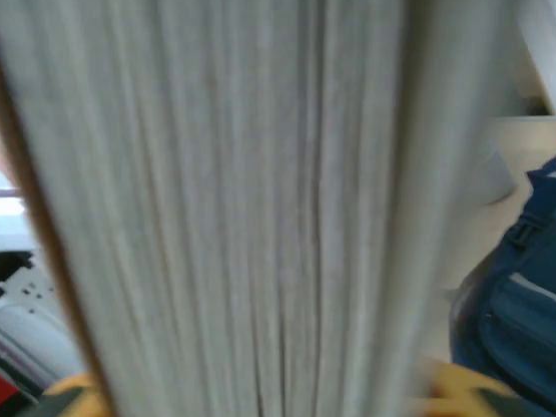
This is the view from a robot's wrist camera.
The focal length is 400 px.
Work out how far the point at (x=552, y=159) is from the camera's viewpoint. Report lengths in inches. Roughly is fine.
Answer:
21 inches
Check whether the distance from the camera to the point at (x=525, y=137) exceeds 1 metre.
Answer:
nope
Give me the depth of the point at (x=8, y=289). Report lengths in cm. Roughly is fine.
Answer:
44 centimetres
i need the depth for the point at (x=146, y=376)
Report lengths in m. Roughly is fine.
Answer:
0.06 metres
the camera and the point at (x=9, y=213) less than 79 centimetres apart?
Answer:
yep
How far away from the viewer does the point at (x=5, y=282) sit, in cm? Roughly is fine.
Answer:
44 centimetres
